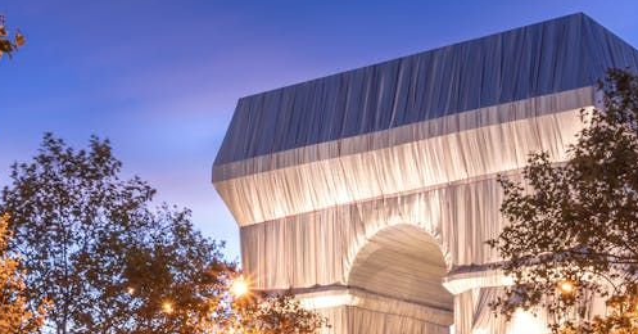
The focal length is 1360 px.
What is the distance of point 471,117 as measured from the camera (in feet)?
235

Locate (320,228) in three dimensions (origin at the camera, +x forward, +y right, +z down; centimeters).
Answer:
(7896, 9, 355)

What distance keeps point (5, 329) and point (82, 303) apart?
1673 centimetres

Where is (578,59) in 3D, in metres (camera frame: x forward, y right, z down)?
(68.50, 13.16, -5.45)

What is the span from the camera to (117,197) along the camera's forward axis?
136ft

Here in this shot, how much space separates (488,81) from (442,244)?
9.22 m

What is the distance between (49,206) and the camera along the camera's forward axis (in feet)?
134

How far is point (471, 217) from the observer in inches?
2835

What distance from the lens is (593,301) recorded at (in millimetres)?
63943

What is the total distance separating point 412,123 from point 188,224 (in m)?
29.8

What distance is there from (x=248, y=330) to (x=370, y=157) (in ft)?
95.3

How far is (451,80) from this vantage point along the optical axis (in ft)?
244

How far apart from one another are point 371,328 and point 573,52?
20.4m

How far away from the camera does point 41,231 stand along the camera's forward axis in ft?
134

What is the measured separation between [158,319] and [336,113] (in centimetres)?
3859

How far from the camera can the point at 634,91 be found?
106ft

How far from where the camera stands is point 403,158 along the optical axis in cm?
7525

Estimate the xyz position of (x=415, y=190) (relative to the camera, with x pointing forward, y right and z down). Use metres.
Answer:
(75.51, 5.37, 1.32)
